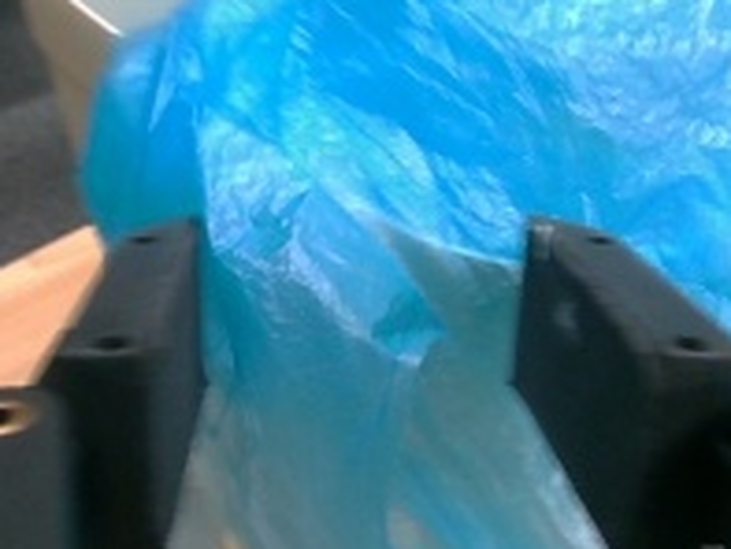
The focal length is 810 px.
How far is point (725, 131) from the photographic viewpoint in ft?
0.460

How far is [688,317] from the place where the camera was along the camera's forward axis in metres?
0.077

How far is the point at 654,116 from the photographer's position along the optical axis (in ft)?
0.466

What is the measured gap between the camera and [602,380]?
80 millimetres

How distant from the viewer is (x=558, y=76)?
5.64 inches

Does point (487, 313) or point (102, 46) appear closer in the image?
point (487, 313)

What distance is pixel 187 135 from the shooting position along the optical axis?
117mm

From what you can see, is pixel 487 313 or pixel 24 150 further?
pixel 24 150

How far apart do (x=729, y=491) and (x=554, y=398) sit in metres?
0.021

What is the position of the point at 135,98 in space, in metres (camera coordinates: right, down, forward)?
(-0.037, -0.028, 0.124)

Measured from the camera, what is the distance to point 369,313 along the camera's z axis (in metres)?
0.102

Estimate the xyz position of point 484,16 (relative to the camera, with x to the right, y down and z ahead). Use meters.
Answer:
(0.022, -0.048, 0.152)

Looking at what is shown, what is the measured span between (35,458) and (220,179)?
0.194ft

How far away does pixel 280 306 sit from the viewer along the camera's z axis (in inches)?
4.08

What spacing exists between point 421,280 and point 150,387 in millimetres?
45

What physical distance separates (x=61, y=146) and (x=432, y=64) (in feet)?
5.017

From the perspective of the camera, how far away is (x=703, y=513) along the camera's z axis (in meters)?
0.077

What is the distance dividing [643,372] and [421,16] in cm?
9.6

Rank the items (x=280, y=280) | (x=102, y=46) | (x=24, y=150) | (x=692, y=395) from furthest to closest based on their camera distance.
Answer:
(x=24, y=150) > (x=102, y=46) > (x=280, y=280) > (x=692, y=395)

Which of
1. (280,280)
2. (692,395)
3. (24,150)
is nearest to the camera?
(692,395)

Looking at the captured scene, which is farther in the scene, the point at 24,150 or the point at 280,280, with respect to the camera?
the point at 24,150

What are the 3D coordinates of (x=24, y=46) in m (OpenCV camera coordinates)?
(-0.782, -0.522, 1.752)
